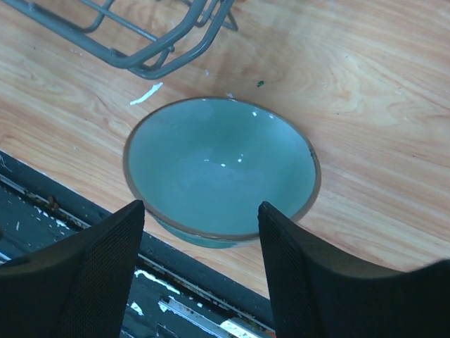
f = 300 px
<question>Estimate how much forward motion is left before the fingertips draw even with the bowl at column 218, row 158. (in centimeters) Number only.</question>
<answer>5.7</answer>
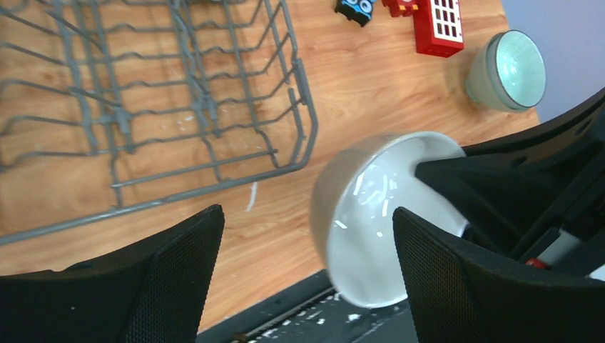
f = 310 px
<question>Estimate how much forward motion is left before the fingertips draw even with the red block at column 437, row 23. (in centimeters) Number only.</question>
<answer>36.8</answer>
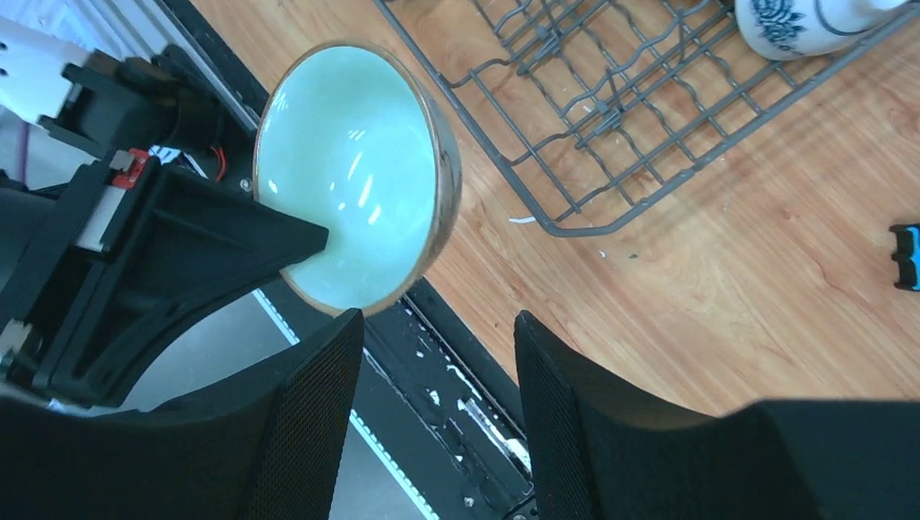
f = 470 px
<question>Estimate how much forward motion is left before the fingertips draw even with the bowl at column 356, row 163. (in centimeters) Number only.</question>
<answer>11.0</answer>
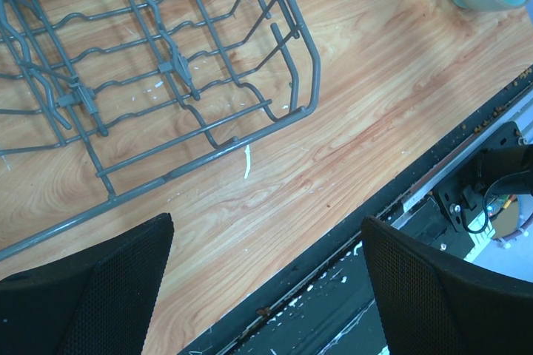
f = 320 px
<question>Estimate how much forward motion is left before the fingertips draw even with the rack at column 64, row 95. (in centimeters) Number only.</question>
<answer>12.4</answer>
